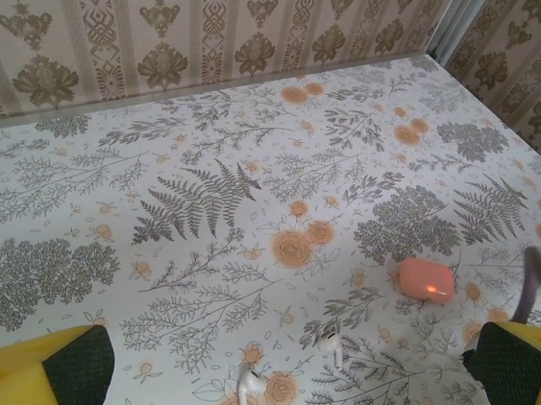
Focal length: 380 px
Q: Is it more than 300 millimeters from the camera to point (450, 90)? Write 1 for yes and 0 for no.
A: 1
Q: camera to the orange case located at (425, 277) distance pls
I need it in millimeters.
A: Estimated at 389 millimeters.
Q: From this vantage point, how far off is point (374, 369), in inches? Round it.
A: I'd estimate 14 inches.
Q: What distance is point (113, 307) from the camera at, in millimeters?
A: That's 340 millimeters.
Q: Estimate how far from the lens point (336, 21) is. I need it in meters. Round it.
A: I'd say 0.60 meters.
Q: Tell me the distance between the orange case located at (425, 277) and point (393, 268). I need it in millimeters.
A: Roughly 38 millimeters.
